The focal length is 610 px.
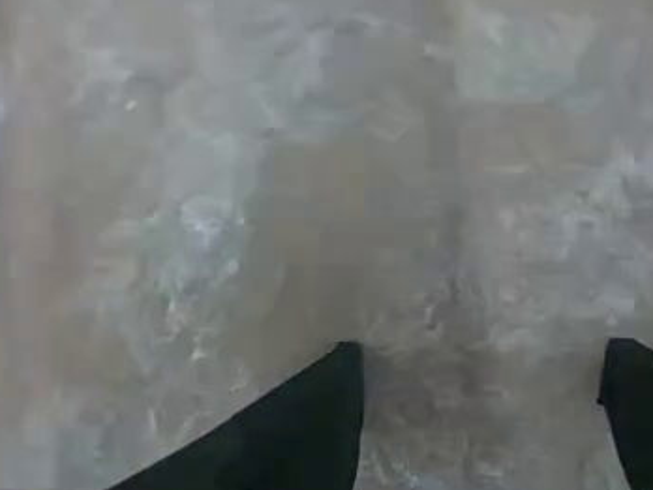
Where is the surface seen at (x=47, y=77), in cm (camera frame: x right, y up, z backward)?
(-5.3, 3.2, -12.9)

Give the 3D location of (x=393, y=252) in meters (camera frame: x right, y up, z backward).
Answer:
(0.013, -0.001, -0.118)

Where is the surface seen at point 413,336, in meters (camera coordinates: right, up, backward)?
(0.017, -0.018, -0.116)

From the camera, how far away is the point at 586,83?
0.384 feet

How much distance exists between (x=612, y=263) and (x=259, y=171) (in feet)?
0.23

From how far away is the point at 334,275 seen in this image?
11.9 cm

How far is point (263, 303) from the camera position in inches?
4.73

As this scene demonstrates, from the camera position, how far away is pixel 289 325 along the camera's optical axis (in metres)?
0.12

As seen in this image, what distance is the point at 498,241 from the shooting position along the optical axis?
11.6cm

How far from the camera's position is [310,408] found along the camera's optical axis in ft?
0.25

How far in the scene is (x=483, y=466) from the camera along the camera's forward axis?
4.42 inches

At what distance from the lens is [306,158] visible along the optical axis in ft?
0.40

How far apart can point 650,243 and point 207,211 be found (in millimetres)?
87

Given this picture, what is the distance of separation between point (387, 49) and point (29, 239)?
0.08 metres

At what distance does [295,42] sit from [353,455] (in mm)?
79

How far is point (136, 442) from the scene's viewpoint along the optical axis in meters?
0.12

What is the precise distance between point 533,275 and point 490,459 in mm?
36

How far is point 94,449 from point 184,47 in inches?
3.10
